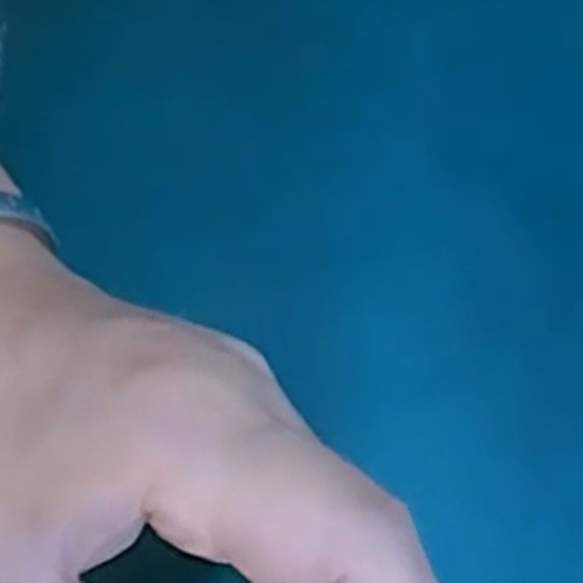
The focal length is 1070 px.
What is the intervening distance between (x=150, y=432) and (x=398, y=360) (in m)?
0.137

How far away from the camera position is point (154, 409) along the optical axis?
0.553ft

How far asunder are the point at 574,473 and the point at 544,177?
8.3 cm

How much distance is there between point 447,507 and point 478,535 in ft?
0.037

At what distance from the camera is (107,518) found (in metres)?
0.172

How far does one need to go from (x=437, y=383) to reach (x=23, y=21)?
16.0 centimetres

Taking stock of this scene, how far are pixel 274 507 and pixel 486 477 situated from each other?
5.52 inches

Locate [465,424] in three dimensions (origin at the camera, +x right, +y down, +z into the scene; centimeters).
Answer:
(4.8, 3.6, 29.2)

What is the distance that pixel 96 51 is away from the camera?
31.3cm

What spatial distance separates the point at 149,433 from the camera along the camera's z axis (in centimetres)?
16.7

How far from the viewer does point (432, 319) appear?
0.296 meters

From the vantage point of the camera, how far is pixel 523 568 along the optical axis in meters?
0.286

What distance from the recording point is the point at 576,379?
294 mm

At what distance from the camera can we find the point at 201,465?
164 millimetres

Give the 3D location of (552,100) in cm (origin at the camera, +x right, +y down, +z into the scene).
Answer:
(7.6, -5.5, 30.9)

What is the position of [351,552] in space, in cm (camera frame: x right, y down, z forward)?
(0.9, 3.9, 15.9)

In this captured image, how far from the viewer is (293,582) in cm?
16.3
